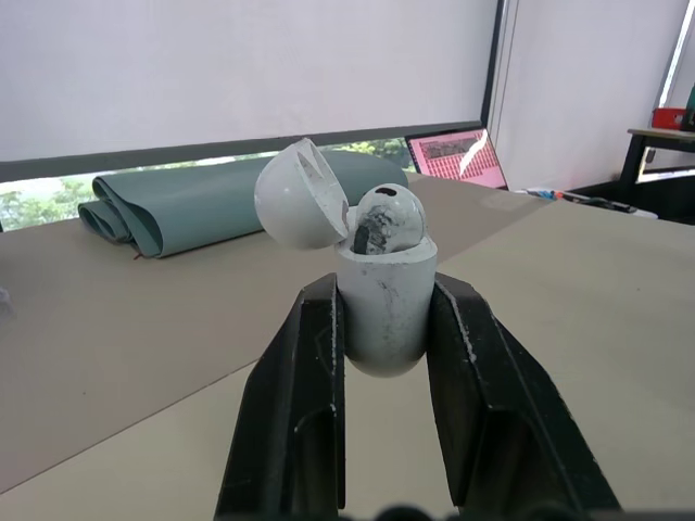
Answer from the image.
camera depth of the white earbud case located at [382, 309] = 8.0 centimetres
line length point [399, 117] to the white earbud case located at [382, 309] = 108.3 centimetres
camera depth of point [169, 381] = 23.6 centimetres
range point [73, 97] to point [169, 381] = 59.0 centimetres
